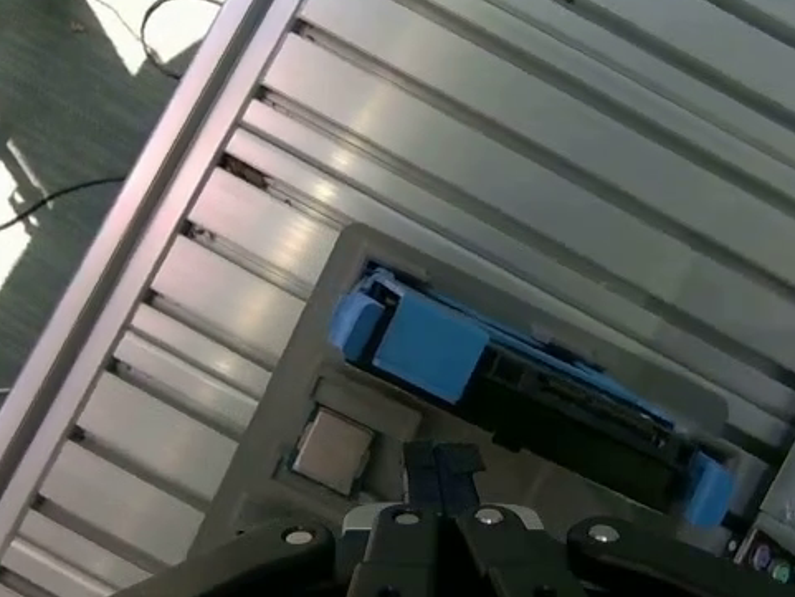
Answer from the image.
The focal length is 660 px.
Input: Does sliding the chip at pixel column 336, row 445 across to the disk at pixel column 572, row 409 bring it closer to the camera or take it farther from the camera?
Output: closer
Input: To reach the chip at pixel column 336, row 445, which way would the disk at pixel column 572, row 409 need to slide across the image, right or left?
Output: left
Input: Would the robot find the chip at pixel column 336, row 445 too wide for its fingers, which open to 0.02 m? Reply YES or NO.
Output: YES
